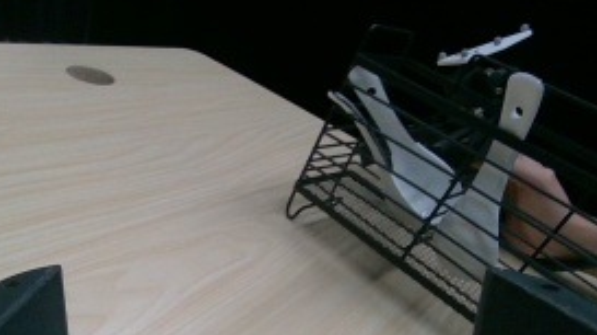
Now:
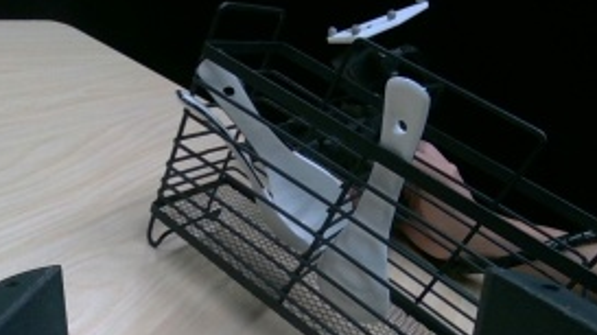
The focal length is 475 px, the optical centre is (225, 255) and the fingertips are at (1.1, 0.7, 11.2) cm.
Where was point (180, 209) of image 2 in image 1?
[323, 187]
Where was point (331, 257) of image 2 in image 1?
[451, 219]
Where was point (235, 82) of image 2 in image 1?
[377, 83]
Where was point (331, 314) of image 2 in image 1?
[448, 267]
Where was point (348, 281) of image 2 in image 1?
[464, 239]
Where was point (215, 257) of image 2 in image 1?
[349, 224]
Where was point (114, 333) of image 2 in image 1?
[265, 276]
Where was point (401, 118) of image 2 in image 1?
[519, 104]
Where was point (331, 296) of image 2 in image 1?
[449, 252]
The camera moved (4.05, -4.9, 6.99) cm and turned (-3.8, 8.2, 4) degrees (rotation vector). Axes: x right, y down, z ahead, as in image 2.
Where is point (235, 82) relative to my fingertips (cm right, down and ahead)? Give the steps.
Match in image 1: (377, 83)
Lens distortion: small
With the camera's turn undone = (377, 83) rotated by (3.8, -8.2, -4) degrees = (295, 45)
Shift in x = 295 − 235 = 60 px
Pixels from centre = 295 − 225 = 70 px
Depth = (focal length × move right − pixels from centre × move ahead) ÷ shift = (475 × 4.05 − 70 × 6.99) ÷ 60 = (1923.75 − 489.3) ÷ 60 = 1434.45 ÷ 60 = 23.9 cm
Right of the camera = (x − centre x) × depth ÷ focal length = (235 − 225) × 23.9 ÷ 475 = 0.5 cm
Down from the camera = (y − centre y) × depth ÷ focal length = (82 − 255) × 23.9 ÷ 475 = -8.7 cm
Offset = (right, down, depth) − fingertips = (0.5, -8.7, 23.9) − (1.1, 0.7, 11.2) = (-0.6, -9.4, 12.7) cm
Would closing now pinch that exact spot? no
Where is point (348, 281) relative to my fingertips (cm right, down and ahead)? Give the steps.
Match in image 1: (464, 239)
Lens distortion: small
With the camera's turn undone = (464, 239) rotated by (3.8, -8.2, -4) degrees = (382, 196)
Shift in y = 196 − 281 = -85 px
Pixels from centre = 196 − 255 = -59 px
Depth = (focal length × move down − pixels from centre × move ahead) ÷ shift = (475 × (-4.9) − (-59) × 6.99) ÷ (-85) = (-2327.5 − (-412.41)) ÷ (-85) = -1915.09 ÷ (-85) = 22.5 cm
Right of the camera = (x − centre x) × depth ÷ focal length = (348 − 225) × 22.5 ÷ 475 = 5.8 cm
Down from the camera = (y − centre y) × depth ÷ focal length = (281 − 255) × 22.5 ÷ 475 = 1.2 cm
Offset = (right, down, depth) − fingertips = (5.8, 1.2, 22.5) − (1.1, 0.7, 11.2) = (4.7, 0.5, 11.3) cm
Would closing now pinch that exact spot? no
